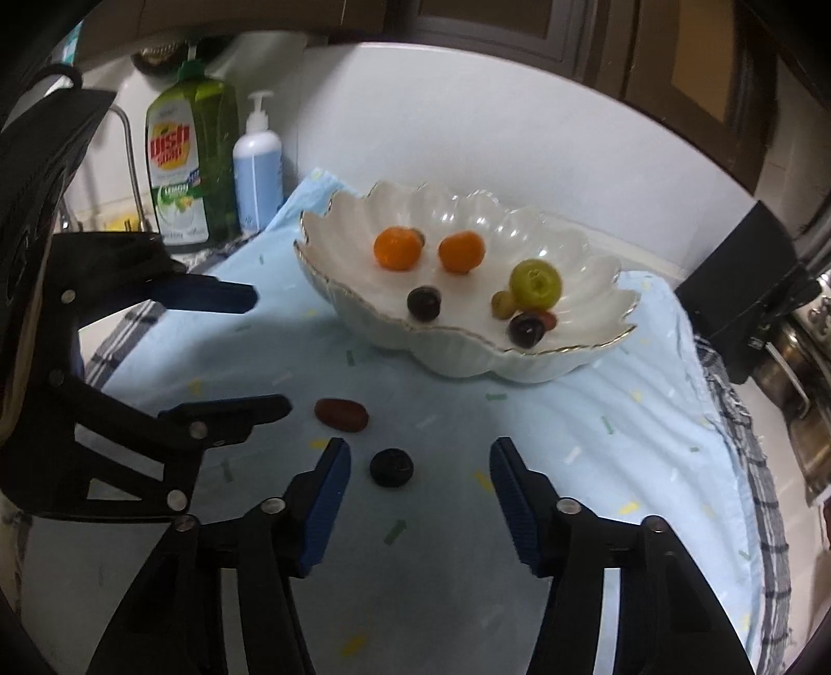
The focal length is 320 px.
Edge to edge, the dark round fruit seen at <390, 467> spans 23 mm.
Looking at the light blue cloth and the green fruit seen at <535, 282>, what sits nearer the lens is the light blue cloth.
